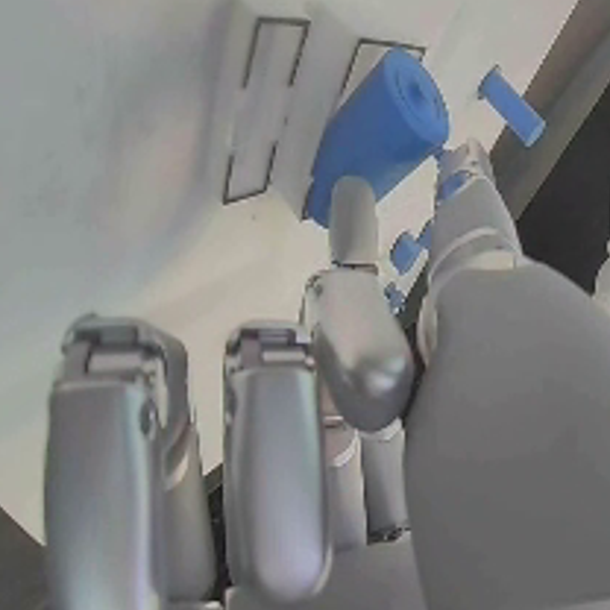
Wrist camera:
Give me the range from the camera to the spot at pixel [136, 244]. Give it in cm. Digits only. 14.1
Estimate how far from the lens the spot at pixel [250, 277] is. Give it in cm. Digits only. 20.6
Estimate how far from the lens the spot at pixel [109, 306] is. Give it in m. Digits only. 0.151
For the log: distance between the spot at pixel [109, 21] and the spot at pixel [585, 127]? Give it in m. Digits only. 0.729
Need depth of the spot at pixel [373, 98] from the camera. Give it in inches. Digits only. 4.8
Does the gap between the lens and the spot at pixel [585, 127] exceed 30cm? Yep.
